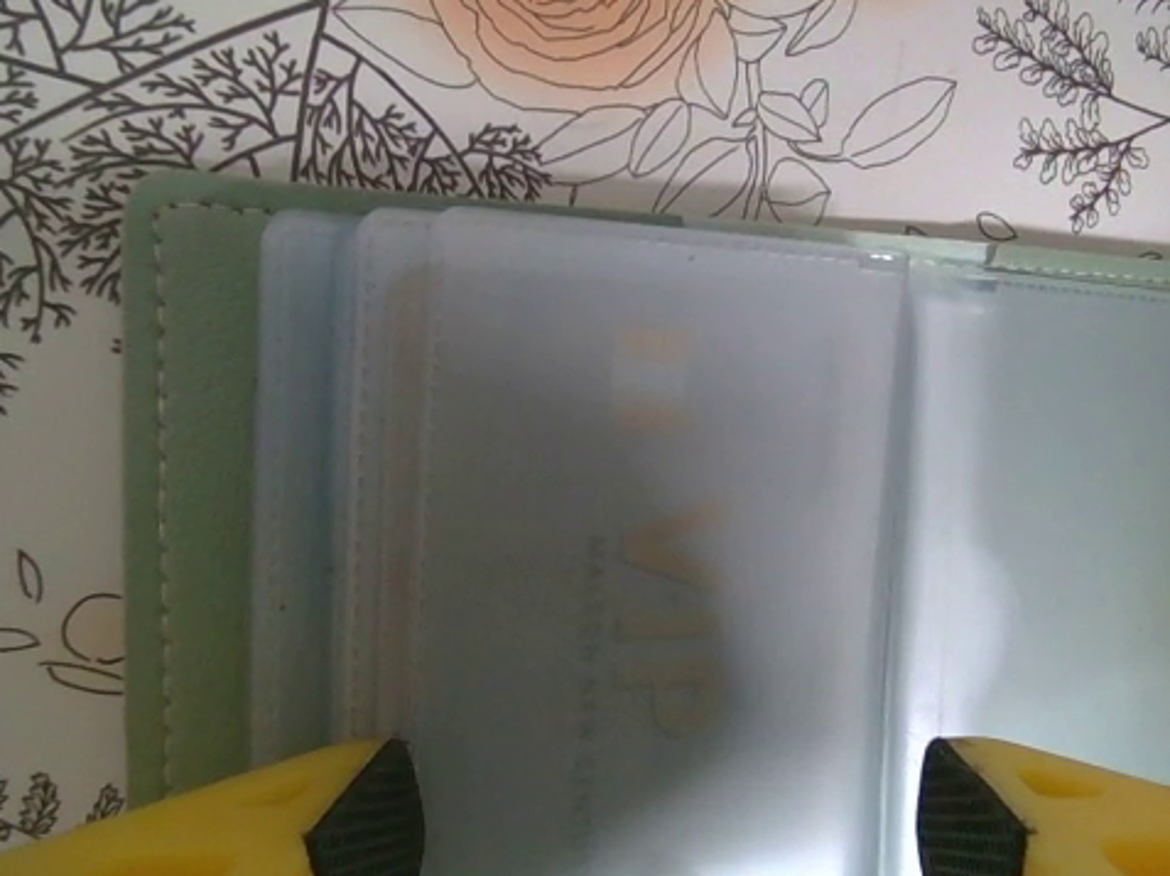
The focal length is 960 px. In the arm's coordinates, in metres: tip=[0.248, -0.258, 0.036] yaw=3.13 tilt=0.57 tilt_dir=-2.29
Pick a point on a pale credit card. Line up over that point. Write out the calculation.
Pale credit card: at (665, 582)
Spot straight below the gripper: (624, 745)
Error right in the image ≈ 0.005 m
Error up in the image ≈ 0.018 m
Image right, in the arm's axes = (cos(yaw), sin(yaw)) = (cos(3.13), sin(3.13)) = (-1.000, 0.012)
Image up, in the arm's axes = (-sin(yaw), cos(yaw)) = (-0.012, -1.000)
Move = error right * image right + error up * image up = 0.005 * (-1.000, 0.012) + 0.018 * (-0.012, -1.000) = (-0.005, -0.018) m
New position = tip + move = (0.248, -0.258) + (-0.005, -0.018) = (0.243, -0.276) m
Length of the move = sqrt((-0.005)^2 + (-0.018)^2) = 0.019 m
Lined up to begin with (within 0.02 m)? 0.019 < 0.02, so yes
